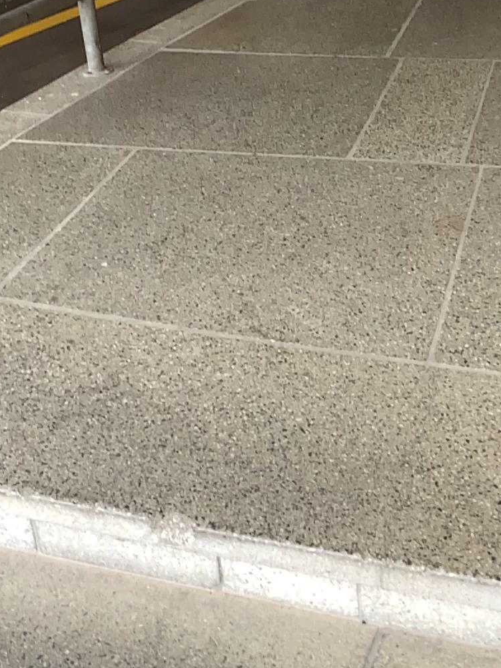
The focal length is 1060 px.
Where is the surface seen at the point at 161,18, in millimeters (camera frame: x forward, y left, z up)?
(3117, 265, 937)

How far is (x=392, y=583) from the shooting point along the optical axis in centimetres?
127

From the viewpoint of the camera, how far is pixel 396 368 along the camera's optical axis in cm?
154

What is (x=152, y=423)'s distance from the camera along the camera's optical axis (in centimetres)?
147

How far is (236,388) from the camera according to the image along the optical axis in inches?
60.1

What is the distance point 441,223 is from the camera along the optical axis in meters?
1.91

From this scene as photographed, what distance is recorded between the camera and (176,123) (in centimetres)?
244

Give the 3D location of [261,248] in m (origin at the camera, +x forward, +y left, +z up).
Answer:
(1.89, -0.02, 0.15)

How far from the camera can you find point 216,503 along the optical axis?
52.6 inches

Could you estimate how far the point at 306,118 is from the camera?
94.9 inches

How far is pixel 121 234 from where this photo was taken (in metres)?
1.98

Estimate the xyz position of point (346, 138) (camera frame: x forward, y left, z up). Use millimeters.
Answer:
(2293, -210, 428)
